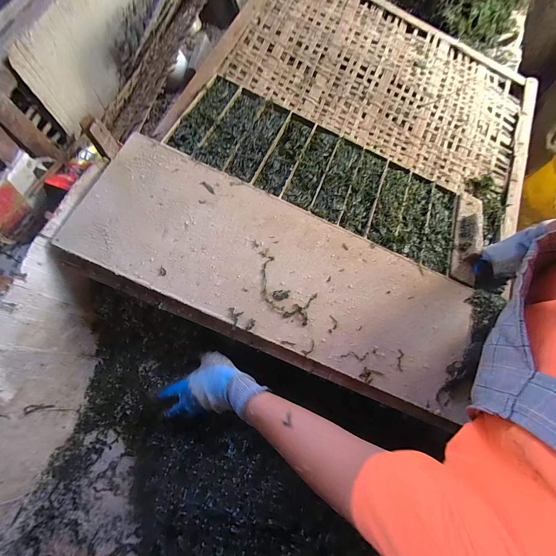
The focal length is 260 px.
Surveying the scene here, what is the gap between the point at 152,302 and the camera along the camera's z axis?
41.8cm

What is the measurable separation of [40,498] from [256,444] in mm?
425

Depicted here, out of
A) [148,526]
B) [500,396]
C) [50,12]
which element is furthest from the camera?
[148,526]

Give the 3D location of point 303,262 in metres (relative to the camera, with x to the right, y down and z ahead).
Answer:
(0.044, -0.026, 0.453)

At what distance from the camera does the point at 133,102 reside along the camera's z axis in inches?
21.86

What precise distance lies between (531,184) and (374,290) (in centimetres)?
119.4

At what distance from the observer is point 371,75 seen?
639mm

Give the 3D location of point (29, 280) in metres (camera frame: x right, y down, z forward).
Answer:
(-0.367, 0.003, 0.383)

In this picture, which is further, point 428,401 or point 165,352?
point 165,352

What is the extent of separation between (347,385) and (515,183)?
654 millimetres

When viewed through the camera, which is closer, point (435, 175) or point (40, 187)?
point (40, 187)

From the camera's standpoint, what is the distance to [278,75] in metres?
0.61

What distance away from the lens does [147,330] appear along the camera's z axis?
1.647 feet

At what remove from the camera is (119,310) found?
19.51 inches

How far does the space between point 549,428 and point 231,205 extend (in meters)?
0.45

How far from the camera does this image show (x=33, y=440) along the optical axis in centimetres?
45.4

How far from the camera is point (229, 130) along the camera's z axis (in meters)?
0.51

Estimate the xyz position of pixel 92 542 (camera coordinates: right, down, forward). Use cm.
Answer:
(-32.8, 46.7, 45.7)

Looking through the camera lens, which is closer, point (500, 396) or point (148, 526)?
point (500, 396)

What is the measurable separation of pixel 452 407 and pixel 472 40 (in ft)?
3.61

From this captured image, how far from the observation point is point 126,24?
0.52 meters

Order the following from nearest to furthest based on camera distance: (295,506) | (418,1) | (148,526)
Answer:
(295,506) < (148,526) < (418,1)

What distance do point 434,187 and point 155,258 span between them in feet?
1.99
